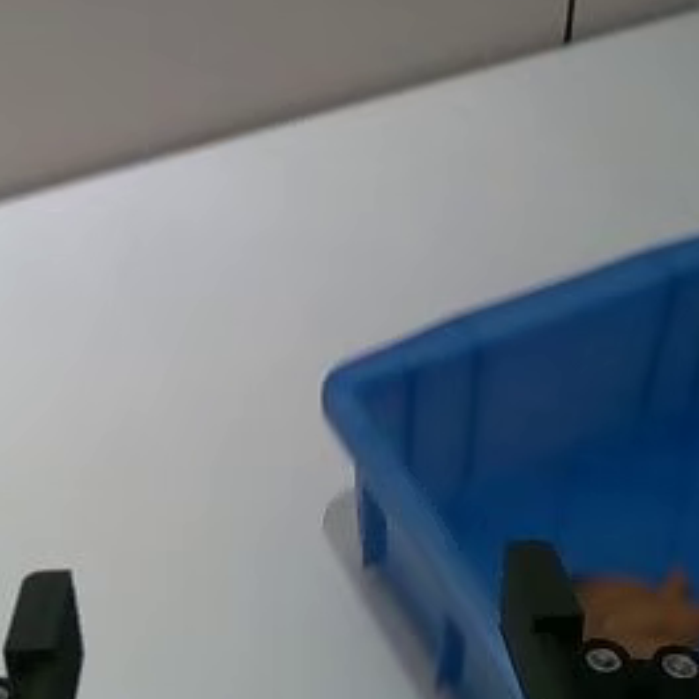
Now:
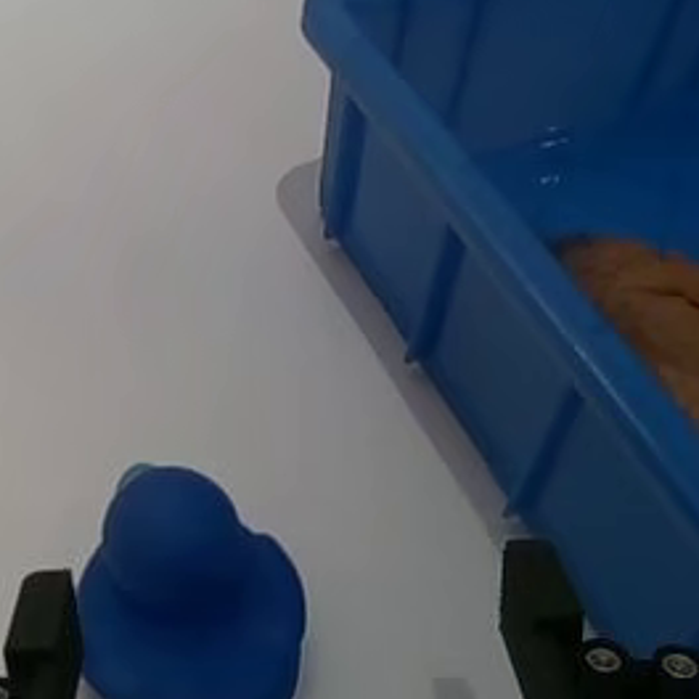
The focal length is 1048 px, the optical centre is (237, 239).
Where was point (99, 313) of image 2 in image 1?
[171, 646]
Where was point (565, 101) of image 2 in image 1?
[573, 423]
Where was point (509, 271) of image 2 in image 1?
[485, 653]
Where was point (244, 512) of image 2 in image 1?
out of view
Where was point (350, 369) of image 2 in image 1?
[388, 694]
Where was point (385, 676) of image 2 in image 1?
out of view
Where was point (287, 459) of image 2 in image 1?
out of view
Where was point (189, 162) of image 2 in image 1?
[247, 492]
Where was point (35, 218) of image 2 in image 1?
[117, 554]
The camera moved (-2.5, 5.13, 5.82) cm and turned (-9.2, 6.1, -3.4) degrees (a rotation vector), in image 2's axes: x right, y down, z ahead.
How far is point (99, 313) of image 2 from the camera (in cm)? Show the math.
In image 1: (171, 646)
Lens distortion: small
Without the rotation = (171, 646) rotated by (9.2, -6.1, 3.4) degrees = (45, 459)
Shift in y = 459 − 313 = 146 px
Pixels from centre = 459 − 239 = 220 px
Depth = (focal length × move down − pixels from centre × move ahead) ÷ shift = (1048 × 5.13 − 220 × 5.82) ÷ 146 = (5376.24 − 1280.4) ÷ 146 = 4095.84 ÷ 146 = 28.1 cm
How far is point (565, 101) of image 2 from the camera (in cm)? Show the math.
In image 1: (573, 423)
Lens distortion: small
Without the rotation = (573, 423) rotated by (9.2, -6.1, 3.4) degrees = (443, 266)
Shift in y = 266 − 101 = 165 px
Pixels from centre = 266 − 239 = 27 px
Depth = (focal length × move down − pixels from centre × move ahead) ÷ shift = (1048 × 5.13 − 27 × 5.82) ÷ 165 = (5376.24 − 157.14) ÷ 165 = 5219.1 ÷ 165 = 31.6 cm
